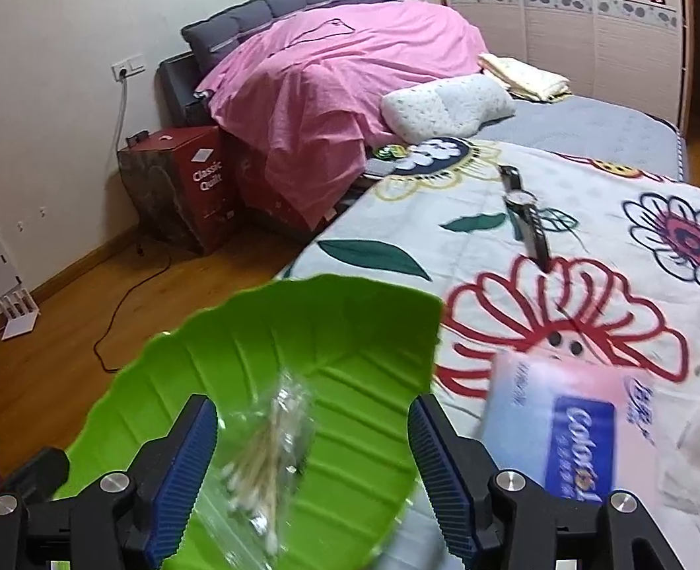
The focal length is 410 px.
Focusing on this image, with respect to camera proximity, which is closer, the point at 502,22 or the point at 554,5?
the point at 554,5

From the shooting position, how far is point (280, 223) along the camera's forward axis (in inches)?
66.57

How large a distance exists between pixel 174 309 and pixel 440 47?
177.1cm

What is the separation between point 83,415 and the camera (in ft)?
3.58

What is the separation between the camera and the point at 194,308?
1.47 meters

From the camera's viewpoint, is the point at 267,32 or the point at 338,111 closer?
the point at 338,111

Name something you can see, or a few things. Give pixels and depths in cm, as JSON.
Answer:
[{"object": "watch", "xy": [526, 213], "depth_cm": 35.9}, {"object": "tissue pack", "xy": [569, 438], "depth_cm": 14.3}, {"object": "floral-covered table", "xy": [609, 241], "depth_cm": 31.2}, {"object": "green leaf-shaped tray", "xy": [331, 332], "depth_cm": 25.8}]

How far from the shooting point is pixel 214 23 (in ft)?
5.44

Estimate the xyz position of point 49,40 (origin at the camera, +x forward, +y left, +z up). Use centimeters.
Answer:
(124.1, 135.5, 116.4)

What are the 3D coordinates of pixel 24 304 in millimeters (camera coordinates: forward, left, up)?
(1555, 1613, -86)

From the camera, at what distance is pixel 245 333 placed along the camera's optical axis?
10.00 inches

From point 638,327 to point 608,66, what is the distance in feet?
11.76

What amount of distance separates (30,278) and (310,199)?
1488mm

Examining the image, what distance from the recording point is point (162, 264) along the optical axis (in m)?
1.75

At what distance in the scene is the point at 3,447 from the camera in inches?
38.11

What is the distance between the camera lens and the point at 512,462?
14.2 cm

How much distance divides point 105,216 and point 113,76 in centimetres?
73.7

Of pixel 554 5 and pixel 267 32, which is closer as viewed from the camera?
pixel 267 32
